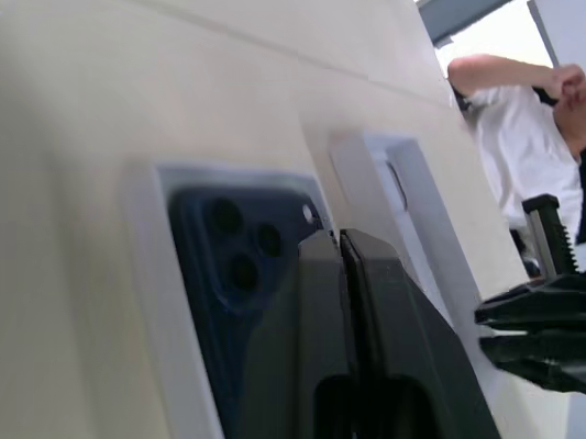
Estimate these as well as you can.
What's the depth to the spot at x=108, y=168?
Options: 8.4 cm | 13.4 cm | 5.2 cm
13.4 cm
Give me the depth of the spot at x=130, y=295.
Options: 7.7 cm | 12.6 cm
12.6 cm
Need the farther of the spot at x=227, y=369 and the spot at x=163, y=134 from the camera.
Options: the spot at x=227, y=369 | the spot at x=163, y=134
the spot at x=163, y=134
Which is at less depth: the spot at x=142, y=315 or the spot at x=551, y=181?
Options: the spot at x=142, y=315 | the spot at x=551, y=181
the spot at x=142, y=315
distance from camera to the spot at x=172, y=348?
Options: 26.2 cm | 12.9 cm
12.9 cm
